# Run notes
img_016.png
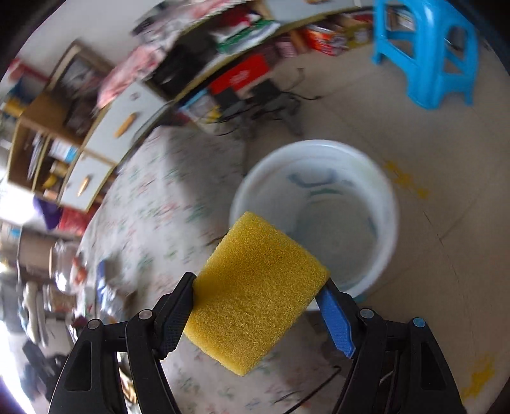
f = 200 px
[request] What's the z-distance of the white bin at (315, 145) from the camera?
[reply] about 21.1 cm
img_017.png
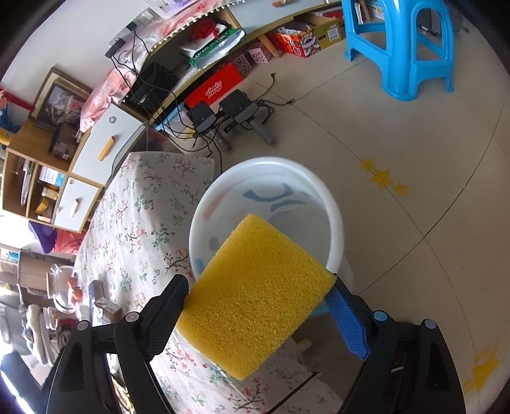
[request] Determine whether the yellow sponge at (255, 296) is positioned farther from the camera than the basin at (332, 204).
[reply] no
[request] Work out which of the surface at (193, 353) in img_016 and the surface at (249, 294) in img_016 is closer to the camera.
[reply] the surface at (249, 294) in img_016
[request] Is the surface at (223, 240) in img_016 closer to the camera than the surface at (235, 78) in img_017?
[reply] yes
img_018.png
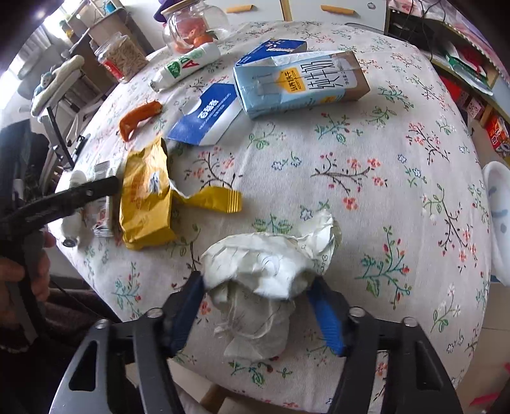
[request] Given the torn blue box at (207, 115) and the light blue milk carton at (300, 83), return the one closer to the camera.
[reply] the light blue milk carton
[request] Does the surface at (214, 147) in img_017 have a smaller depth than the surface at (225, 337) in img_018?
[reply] no
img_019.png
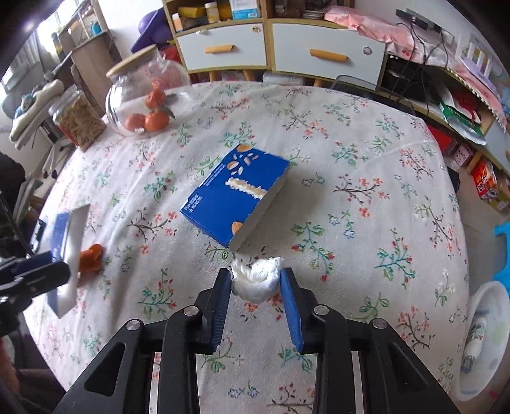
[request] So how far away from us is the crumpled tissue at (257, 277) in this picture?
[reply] about 12.6 cm
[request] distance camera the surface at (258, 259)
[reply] about 15.9 cm
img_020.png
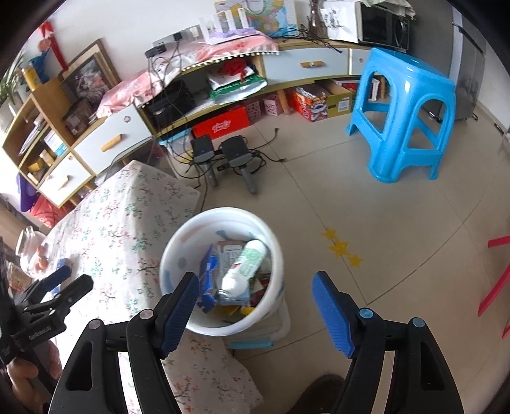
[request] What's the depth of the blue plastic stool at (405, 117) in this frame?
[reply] about 41.2 cm
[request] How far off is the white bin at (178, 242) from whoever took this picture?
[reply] about 30.7 cm
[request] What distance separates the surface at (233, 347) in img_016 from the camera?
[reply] about 8.8 cm
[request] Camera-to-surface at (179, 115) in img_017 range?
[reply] about 72.9 cm
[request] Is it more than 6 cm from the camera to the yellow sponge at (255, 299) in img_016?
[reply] yes
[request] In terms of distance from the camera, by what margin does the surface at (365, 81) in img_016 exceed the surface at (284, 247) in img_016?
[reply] about 41.3 cm
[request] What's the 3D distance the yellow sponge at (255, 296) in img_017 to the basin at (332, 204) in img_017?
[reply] about 12.0 cm
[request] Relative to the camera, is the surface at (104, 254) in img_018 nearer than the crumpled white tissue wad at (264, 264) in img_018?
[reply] no
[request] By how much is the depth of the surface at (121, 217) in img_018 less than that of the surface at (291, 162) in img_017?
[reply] 4.7 cm
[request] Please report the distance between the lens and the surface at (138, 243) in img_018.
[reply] about 14.5 cm
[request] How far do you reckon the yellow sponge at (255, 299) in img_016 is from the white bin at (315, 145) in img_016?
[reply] about 19.0 cm
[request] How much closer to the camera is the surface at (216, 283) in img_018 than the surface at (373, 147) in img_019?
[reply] 9.7 cm
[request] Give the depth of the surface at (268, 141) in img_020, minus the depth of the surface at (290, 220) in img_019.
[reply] 67.8 cm
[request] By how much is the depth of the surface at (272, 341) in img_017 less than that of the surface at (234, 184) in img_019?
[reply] 7.5 cm
